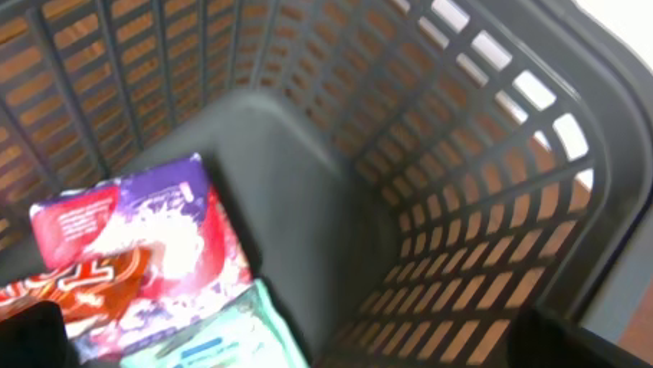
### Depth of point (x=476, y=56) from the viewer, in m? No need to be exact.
I'd estimate 0.28 meters.

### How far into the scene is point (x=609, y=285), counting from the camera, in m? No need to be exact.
About 0.19 meters from the camera.

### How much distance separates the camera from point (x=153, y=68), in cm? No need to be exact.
Somewhere near 32 centimeters.

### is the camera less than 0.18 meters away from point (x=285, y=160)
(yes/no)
No

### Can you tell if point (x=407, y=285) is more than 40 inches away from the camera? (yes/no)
No

